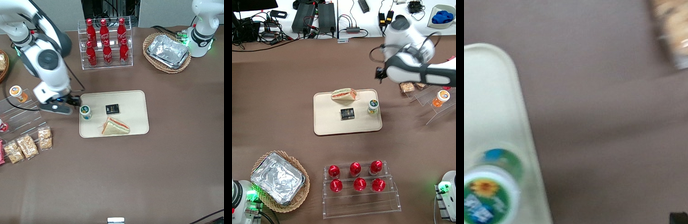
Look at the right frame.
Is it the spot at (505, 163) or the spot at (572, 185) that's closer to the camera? The spot at (505, 163) is nearer the lens.
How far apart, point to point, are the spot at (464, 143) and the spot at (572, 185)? Best guess: 0.122 m.
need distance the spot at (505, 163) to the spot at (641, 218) Roughly 0.168 m in a straight line.
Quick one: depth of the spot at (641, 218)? It's about 0.398 m away.
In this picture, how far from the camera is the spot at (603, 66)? The spot at (603, 66) sits about 0.369 m away.
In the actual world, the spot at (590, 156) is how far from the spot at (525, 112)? Best guess: 0.085 m.
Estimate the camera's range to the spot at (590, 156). Approximately 0.384 m.
